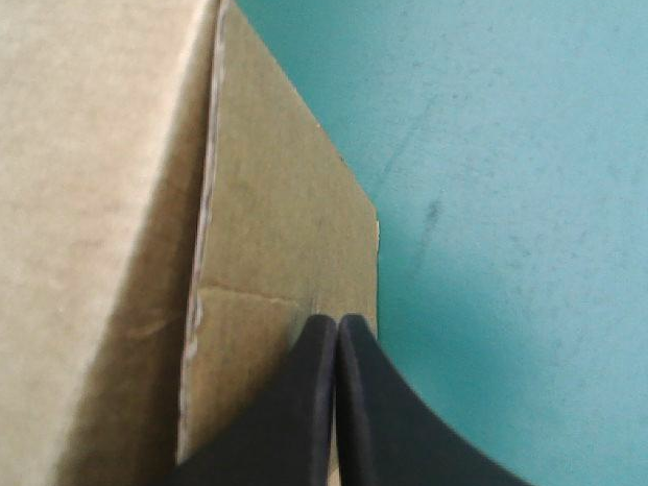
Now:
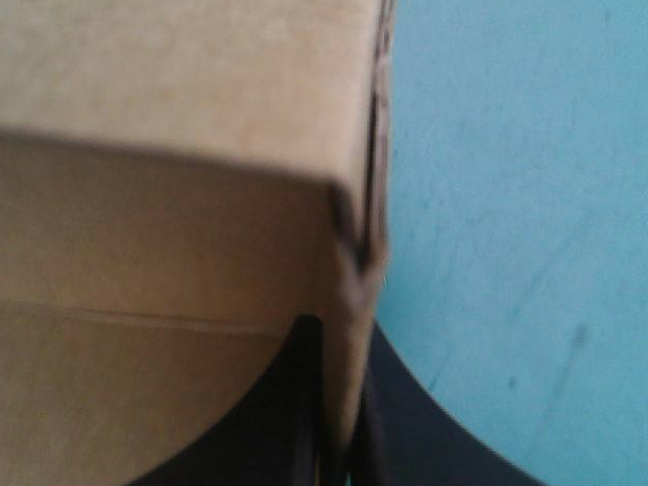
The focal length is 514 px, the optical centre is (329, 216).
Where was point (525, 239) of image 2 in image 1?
[372, 131]
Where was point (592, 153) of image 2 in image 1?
[422, 46]
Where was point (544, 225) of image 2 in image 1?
[387, 117]
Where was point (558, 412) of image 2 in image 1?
[417, 282]
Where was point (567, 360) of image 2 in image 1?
[420, 233]
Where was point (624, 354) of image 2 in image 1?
[474, 220]
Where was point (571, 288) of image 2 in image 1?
[417, 168]
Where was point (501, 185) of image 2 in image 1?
[346, 89]
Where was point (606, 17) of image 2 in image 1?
out of view
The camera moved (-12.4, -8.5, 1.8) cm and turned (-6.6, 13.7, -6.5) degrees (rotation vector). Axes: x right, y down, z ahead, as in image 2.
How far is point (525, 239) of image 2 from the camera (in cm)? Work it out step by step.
Same point in image 1: (372, 131)
Lens distortion: small
Without the rotation = (372, 131) rotated by (6.6, -13.7, 6.5) degrees = (261, 66)
Parallax in x = 261 - 525 = -264 px
Pixels from centre = 261 - 329 = -68 px
Depth = (focal length · move right - pixels from centre · move ahead) / parallax = (514 · (-12.4) - (-68) · 1.8) / (-264) = (-6373.6 - (-122.4)) / (-264) = -6251.2 / (-264) = 23.7 cm
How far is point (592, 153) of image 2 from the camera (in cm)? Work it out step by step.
Same point in image 1: (422, 46)
Lens distortion: small
Without the rotation = (422, 46) rotated by (6.6, -13.7, 6.5) degrees = (322, -14)
Parallax in x = 322 - 592 = -270 px
Pixels from centre = 322 - 329 = -7 px
Depth = (focal length · move right - pixels from centre · move ahead) / parallax = (514 · (-12.4) - (-7) · 1.8) / (-270) = (-6373.6 - (-12.6)) / (-270) = -6361 / (-270) = 23.6 cm
